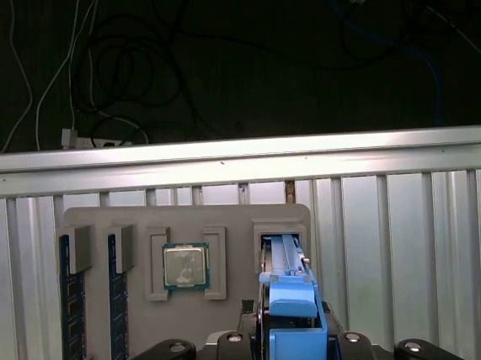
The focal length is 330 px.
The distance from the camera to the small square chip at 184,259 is 267 mm.
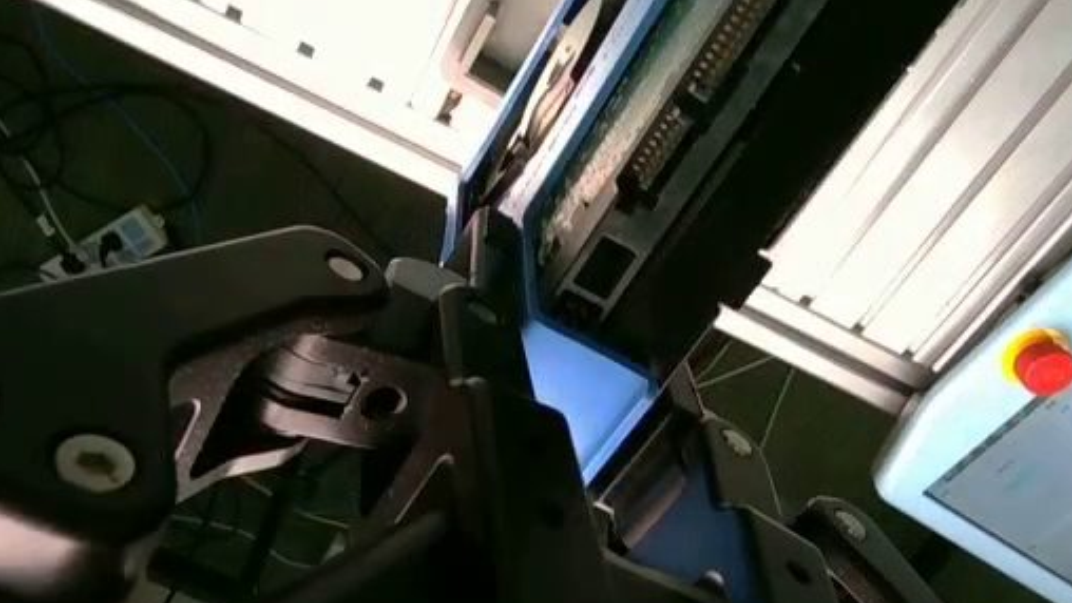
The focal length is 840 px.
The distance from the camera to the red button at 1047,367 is 457 mm.
